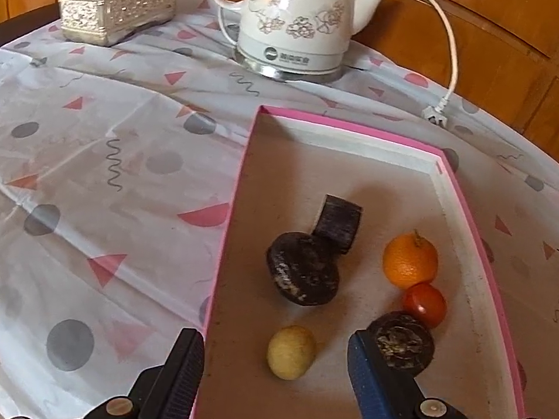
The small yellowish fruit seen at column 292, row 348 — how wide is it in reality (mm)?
Something like 28 millimeters.
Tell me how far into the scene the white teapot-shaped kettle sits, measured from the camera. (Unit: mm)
348 millimeters.
